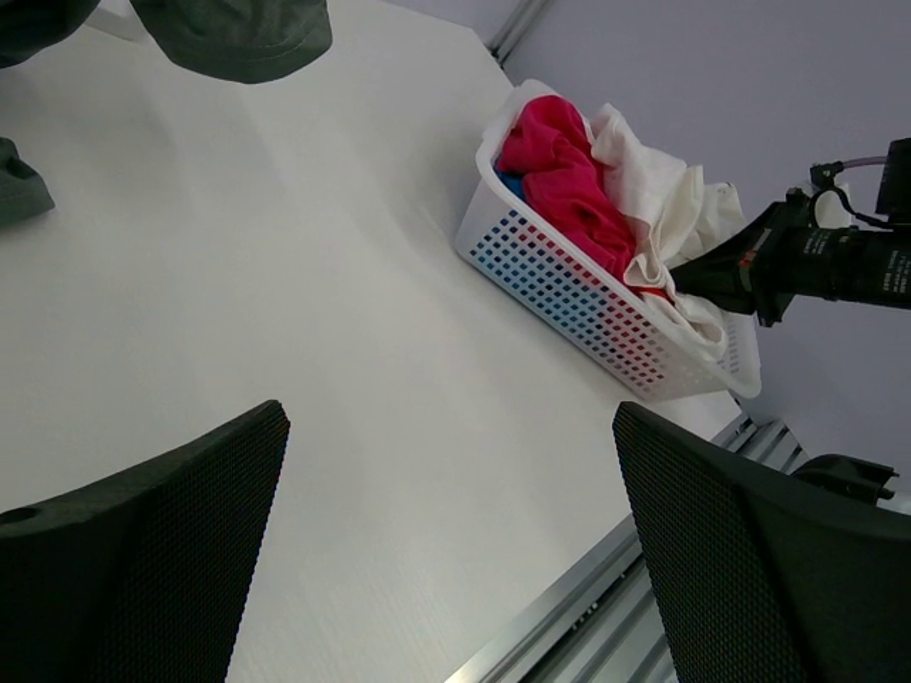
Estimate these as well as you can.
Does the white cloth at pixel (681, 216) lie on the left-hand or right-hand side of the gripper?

right

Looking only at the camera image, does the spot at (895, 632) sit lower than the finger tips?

yes

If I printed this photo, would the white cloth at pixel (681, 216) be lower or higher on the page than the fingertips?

higher

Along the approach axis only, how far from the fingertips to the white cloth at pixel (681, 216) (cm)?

about 34.4 centimetres

